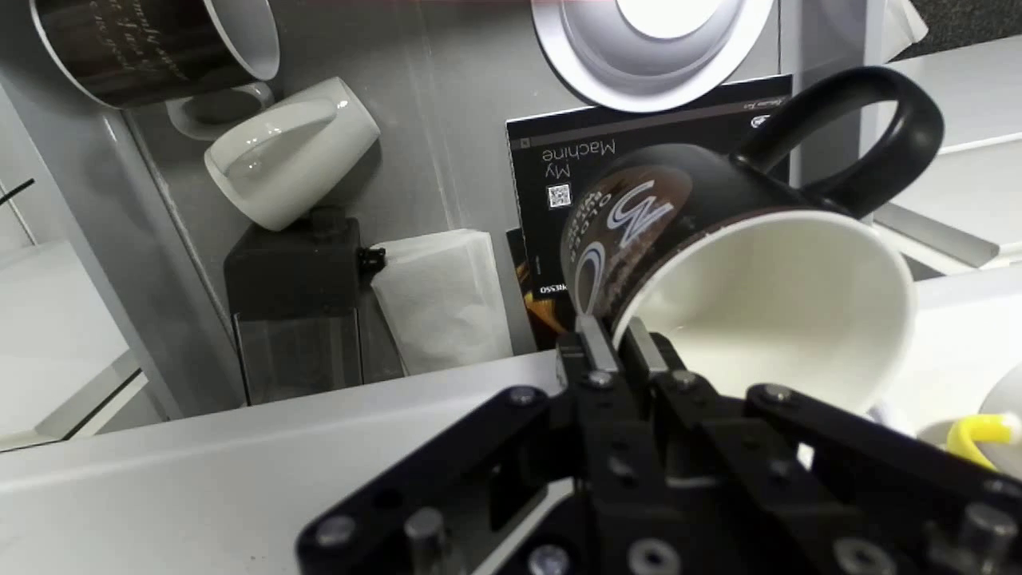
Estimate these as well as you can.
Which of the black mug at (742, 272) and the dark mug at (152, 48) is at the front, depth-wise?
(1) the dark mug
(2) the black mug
(2) the black mug
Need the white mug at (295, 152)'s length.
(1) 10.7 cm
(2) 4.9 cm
(1) 10.7 cm
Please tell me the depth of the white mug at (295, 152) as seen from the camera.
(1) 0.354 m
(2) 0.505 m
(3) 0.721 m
(1) 0.354 m
